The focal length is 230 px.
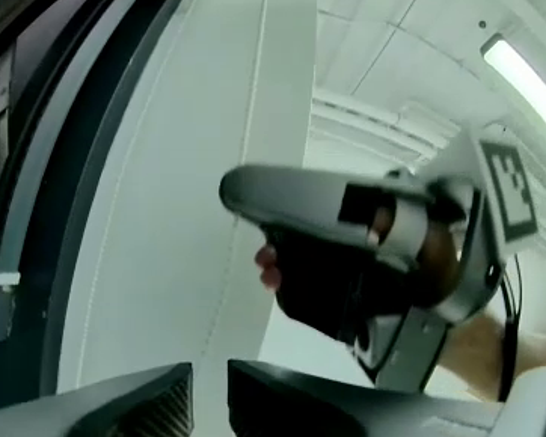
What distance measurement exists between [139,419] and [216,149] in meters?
0.249

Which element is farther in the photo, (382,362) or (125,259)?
(125,259)

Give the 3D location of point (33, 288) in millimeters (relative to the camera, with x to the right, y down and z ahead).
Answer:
(-240, 66, 141)

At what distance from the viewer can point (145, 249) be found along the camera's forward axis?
209 millimetres

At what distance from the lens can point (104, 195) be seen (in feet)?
0.684

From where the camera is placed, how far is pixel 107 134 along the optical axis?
211 mm

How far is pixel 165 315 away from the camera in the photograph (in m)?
0.200

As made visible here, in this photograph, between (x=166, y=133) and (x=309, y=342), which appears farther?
(x=309, y=342)

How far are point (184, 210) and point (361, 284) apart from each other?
0.178 meters

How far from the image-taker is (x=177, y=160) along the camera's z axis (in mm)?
237

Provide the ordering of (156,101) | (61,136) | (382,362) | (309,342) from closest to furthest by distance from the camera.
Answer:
(382,362) → (61,136) → (156,101) → (309,342)

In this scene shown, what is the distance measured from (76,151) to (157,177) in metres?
0.096

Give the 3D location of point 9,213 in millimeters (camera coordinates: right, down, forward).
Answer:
(-223, -16, 114)

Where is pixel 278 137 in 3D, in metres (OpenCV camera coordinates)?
(0.008, -0.093, 0.268)

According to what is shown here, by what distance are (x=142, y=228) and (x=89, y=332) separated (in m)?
0.135

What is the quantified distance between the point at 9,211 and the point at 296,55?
15.52 inches

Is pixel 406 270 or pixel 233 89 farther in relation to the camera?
pixel 233 89

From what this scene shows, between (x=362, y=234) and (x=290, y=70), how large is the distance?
0.285m

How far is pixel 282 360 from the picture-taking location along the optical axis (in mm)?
1597

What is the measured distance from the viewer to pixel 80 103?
0.191 m

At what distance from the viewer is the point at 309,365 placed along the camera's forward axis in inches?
64.58

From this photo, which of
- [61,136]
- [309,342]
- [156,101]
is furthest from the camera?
[309,342]

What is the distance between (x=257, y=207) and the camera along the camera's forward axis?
0.363 ft
